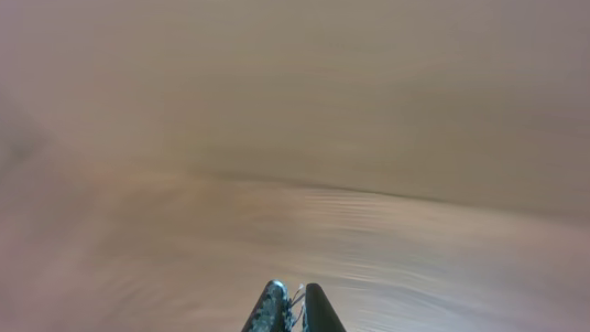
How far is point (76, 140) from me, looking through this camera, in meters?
0.883 meters.
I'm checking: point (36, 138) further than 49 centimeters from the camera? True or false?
true
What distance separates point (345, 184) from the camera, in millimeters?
About 639 millimeters from the camera.
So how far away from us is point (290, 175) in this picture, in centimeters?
It's roughly 67.7 centimeters from the lens.
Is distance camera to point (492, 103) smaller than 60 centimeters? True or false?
true
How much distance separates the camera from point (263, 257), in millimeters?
Looks like 597 millimeters.
